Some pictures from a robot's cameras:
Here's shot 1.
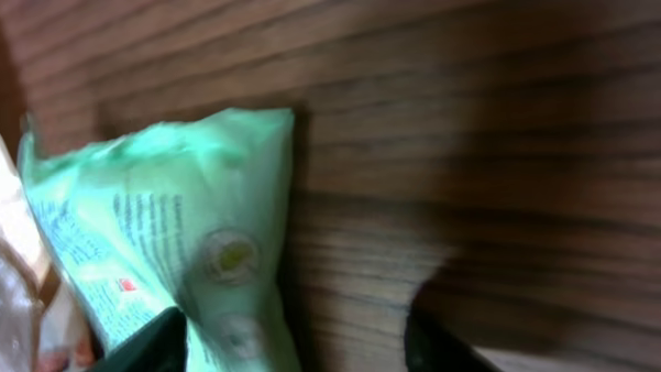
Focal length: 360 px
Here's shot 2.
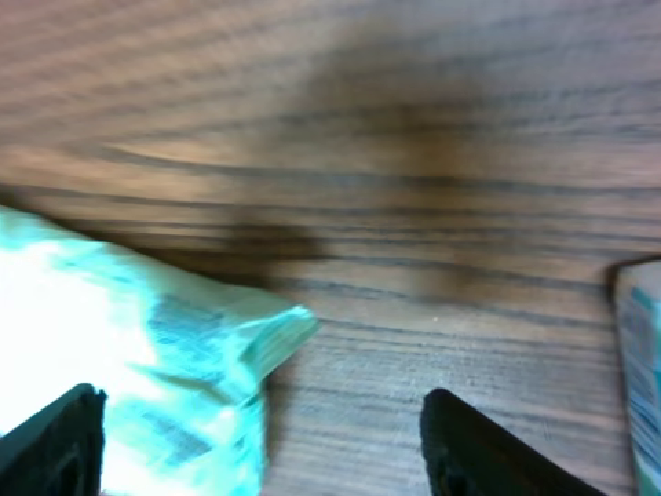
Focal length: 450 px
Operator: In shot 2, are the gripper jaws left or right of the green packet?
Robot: Right
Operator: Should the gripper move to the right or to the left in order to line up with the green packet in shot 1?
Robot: Left
